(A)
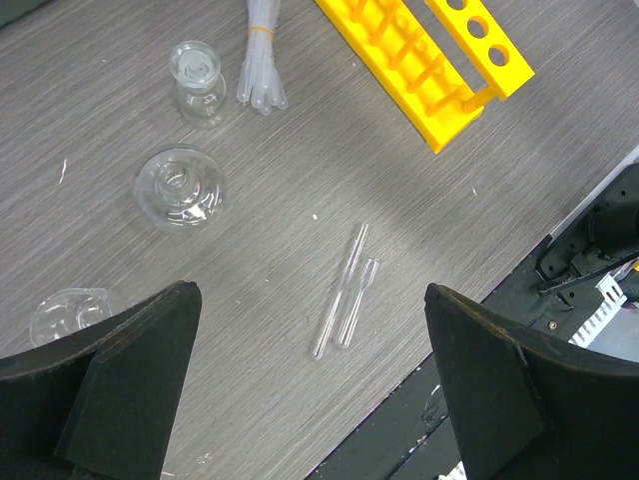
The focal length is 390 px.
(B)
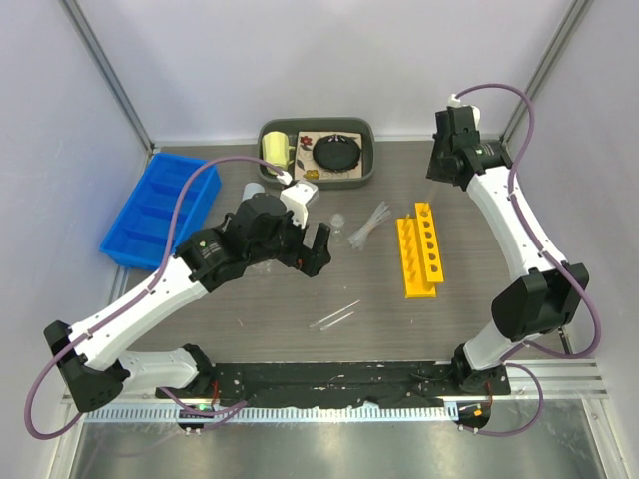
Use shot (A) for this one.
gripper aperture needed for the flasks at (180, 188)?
Probably around 7.6 cm.
